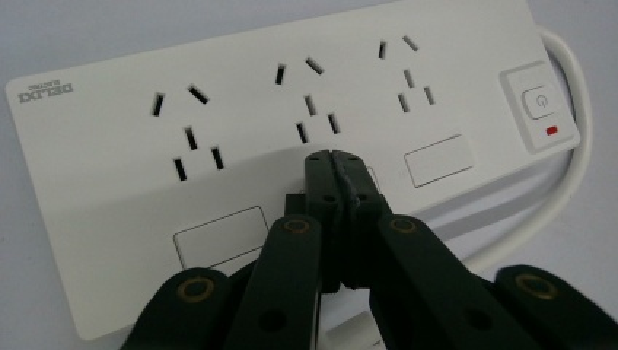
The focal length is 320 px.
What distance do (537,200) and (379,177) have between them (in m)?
0.11

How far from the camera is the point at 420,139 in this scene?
127 mm

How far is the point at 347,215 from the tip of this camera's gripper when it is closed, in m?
0.03

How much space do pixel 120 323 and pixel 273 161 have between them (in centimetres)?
6.9

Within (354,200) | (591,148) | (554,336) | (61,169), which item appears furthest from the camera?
(591,148)

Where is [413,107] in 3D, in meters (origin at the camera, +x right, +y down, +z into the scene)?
(0.042, -0.028, 0.128)

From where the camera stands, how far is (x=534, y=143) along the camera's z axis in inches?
5.38

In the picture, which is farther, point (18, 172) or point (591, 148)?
point (591, 148)

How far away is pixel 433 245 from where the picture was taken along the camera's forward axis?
6.8cm

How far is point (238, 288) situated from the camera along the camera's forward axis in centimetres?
6.5

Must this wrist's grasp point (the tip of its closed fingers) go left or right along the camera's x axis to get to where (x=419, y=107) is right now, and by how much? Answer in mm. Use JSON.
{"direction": "right", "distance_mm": 35}

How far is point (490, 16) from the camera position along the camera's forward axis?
144 mm

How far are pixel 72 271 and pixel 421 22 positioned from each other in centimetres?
15.8

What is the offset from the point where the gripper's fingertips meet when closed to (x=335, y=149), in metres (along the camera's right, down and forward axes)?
(0.000, -0.017, 0.004)

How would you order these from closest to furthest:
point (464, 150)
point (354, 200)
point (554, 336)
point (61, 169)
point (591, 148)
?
point (554, 336)
point (354, 200)
point (61, 169)
point (464, 150)
point (591, 148)

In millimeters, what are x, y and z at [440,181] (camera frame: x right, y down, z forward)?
(53, 2, 126)

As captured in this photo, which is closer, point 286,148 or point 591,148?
point 286,148

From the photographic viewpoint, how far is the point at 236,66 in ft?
0.38

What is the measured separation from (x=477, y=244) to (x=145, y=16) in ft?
0.61

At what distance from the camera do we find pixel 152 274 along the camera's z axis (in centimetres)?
9.9

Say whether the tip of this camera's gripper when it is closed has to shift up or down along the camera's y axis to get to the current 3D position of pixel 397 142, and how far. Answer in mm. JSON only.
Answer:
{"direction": "up", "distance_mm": 20}

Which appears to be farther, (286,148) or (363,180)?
(286,148)

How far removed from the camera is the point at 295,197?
8.9cm

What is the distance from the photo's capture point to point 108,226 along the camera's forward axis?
99 millimetres

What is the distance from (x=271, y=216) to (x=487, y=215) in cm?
11.5

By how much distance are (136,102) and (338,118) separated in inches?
2.78

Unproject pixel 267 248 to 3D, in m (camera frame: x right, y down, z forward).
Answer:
(-0.009, 0.015, 0.066)
